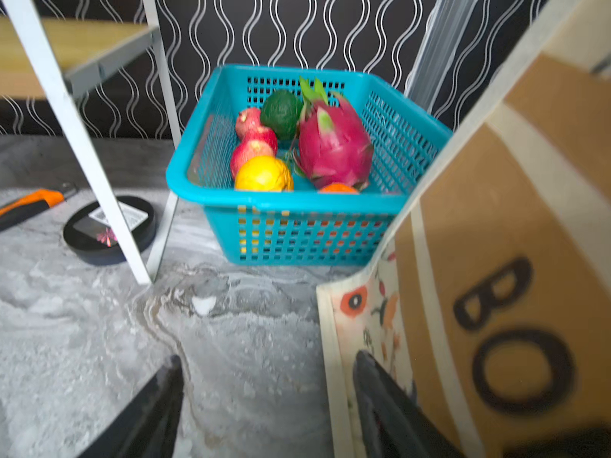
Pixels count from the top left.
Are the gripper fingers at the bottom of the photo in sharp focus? No, the dark fingers at the bottom edge look blurry.
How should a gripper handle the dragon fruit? Grip it gently around its body rather than by its leafy tips, so it doesn't bruise or tear.
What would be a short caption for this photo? Basket of fruit on marbled surface
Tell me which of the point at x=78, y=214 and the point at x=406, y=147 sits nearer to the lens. The point at x=78, y=214 is closer to the camera.
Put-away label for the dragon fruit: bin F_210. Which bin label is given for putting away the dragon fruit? The dragon fruit goes in bin F_210.
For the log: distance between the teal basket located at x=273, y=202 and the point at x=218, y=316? That's roughly 11.3 cm.
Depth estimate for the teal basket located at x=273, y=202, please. I'd say 15.8 cm.
